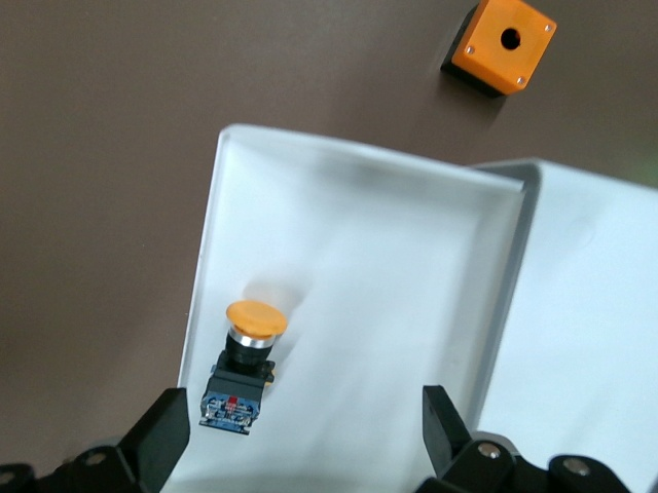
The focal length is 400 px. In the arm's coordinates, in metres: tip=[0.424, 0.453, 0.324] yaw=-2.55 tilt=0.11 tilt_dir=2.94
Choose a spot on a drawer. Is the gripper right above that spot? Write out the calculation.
Drawer: pixel (340, 195)
Going straight down, the gripper lands at: (301, 300)
Error right in the picture ≈ 0.028 m
Error up in the picture ≈ 0.073 m
Picture right, in the arm's axes = (cos(yaw), sin(yaw)) = (cos(-2.55), sin(-2.55)) = (-0.830, -0.558)
Picture up, in the arm's axes = (-sin(yaw), cos(yaw)) = (0.558, -0.830)
Move = error right × picture right + error up × picture up = 0.028 × (-0.830, -0.558) + 0.073 × (0.558, -0.830) = (0.017, -0.076) m
Goal = tip + move = (0.424, 0.453) + (0.017, -0.076) = (0.441, 0.377) m
Length of the move = √(0.017² + (-0.076)²) = 0.078 m
Lined up (within 0.02 m)? 0.078 ≥ 0.02, so no
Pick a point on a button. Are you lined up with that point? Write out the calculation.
Button: pixel (244, 362)
Going straight down, the gripper lands at: (301, 300)
Error right in the picture ≈ -0.038 m
Error up in the picture ≈ -0.030 m
Picture right, in the arm's axes = (cos(yaw), sin(yaw)) = (cos(-2.55), sin(-2.55)) = (-0.830, -0.558)
Picture up, in the arm's axes = (-sin(yaw), cos(yaw)) = (0.558, -0.830)
Move = error right × picture right + error up × picture up = -0.038 × (-0.830, -0.558) + (-0.030) × (0.558, -0.830) = (0.015, 0.046) m
Goal = tip + move = (0.424, 0.453) + (0.015, 0.046) = (0.439, 0.499) m
Length of the move = √(0.015² + 0.046²) = 0.048 m
Lined up (within 0.02 m)? 0.048 ≥ 0.02, so no
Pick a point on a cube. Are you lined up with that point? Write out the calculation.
Cube: pixel (500, 46)
Going straight down, the gripper lands at: (301, 300)
Error right in the picture ≈ 0.208 m
Error up in the picture ≈ 0.212 m
Picture right, in the arm's axes = (cos(yaw), sin(yaw)) = (cos(-2.55), sin(-2.55)) = (-0.830, -0.558)
Picture up, in the arm's axes = (-sin(yaw), cos(yaw)) = (0.558, -0.830)
Move = error right × picture right + error up × picture up = 0.208 × (-0.830, -0.558) + 0.212 × (0.558, -0.830) = (-0.054, -0.292) m
Goal = tip + move = (0.424, 0.453) + (-0.054, -0.292) = (0.370, 0.161) m
Length of the move = √((-0.054)² + (-0.292)²) = 0.297 m
Lined up (within 0.02 m)? 0.297 ≥ 0.02, so no
